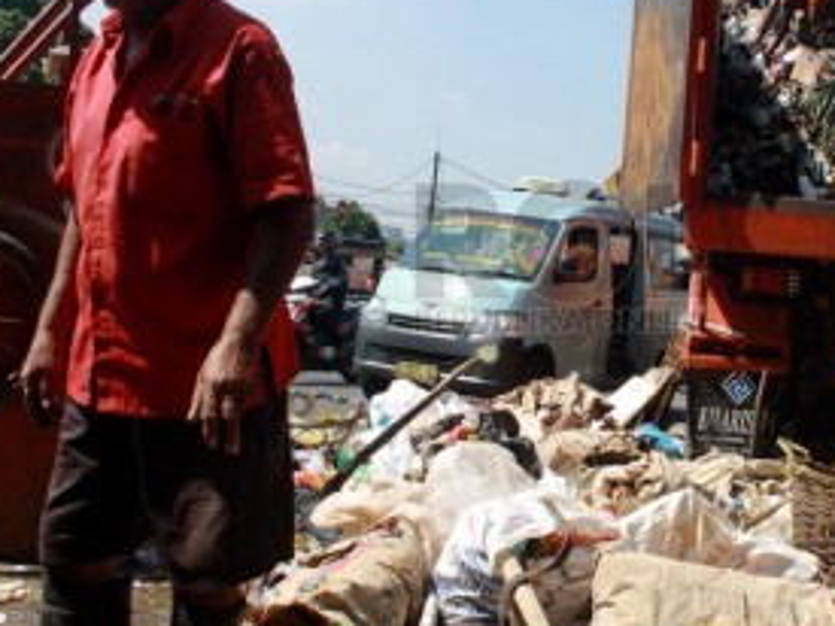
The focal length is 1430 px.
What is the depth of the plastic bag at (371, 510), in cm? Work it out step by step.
Edges: (322, 542), (420, 484)
True size ≈ 40.3 cm
Apparent size = sqrt((420 - 322)^2 + (542 - 484)^2) = 114 px
Depth = focal length * true size / apparent size = 1430 * 40.3 / 114 = 505.5 cm
